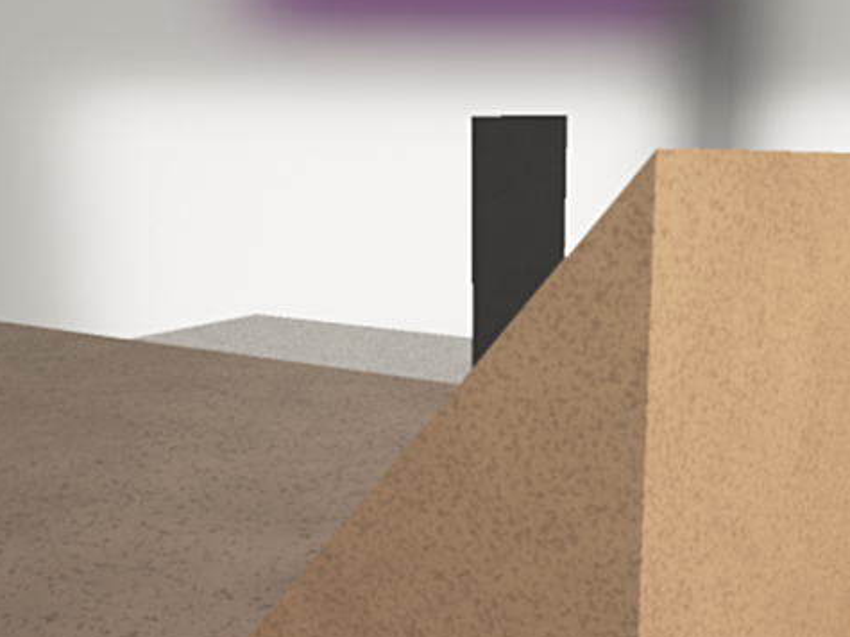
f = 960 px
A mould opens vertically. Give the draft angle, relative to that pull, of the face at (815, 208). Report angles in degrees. About 0 degrees.
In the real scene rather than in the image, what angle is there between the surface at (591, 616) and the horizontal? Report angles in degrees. About 90 degrees.
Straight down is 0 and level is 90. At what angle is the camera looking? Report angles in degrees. About 80 degrees.
